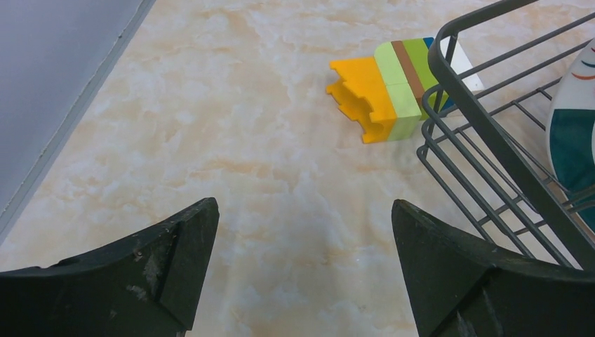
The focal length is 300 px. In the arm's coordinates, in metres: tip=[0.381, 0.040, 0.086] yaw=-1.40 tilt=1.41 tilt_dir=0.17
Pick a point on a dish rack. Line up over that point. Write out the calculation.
Dish rack: at (525, 189)
Where the gripper would land: (301, 247)
Gap right in the picture ≈ 0.087 m
Gap up in the picture ≈ -0.008 m, ignoring height (the point only appears above the landing spot because of the viewpoint)
Picture right, in the arm's axes = (cos(yaw), sin(yaw)) = (cos(-1.40), sin(-1.40)) = (0.170, -0.985)
Picture up, in the arm's axes = (-sin(yaw), cos(yaw)) = (0.985, 0.170)
Move = gap right × picture right + gap up × picture up = 0.087 × (0.170, -0.985) + (-0.008) × (0.985, 0.170) = (0.007, -0.087) m
Goal = tip + move = (0.381, 0.040) + (0.007, -0.087) = (0.388, -0.047) m
Distance to move = √(0.007² + (-0.087)²) = 0.087 m
Already lined up (within 0.02 m)? 0.087 ≥ 0.02, so no
